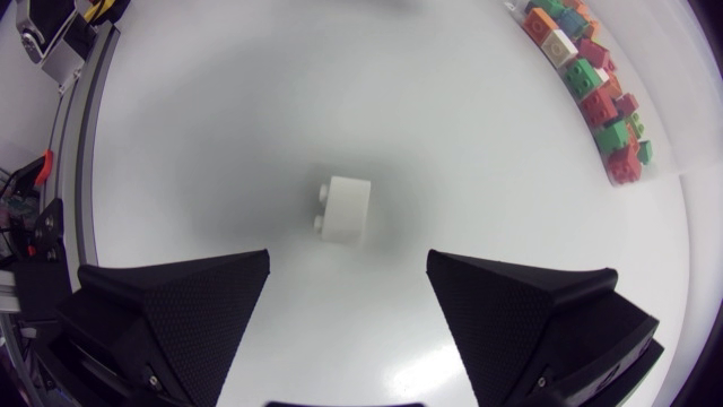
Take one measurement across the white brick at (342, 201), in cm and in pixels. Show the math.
Real size ≈ 3.1 cm
Edge pixels: (337, 242), (346, 177)
Size in the image = √((346 - 337)² + (242 - 177)²) = 66 px
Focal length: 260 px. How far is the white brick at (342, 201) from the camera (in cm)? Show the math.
Distance from the camera = focal length · real size / size in the image = 260 · 3.1 / 66 = 12.2 cm
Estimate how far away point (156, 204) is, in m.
0.15
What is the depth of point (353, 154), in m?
0.16
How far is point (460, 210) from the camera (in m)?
0.15
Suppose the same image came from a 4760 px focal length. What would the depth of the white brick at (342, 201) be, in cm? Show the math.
Distance from the camera = focal length · real size / size in the image = 4760 · 3.1 / 66 = 223.6 cm
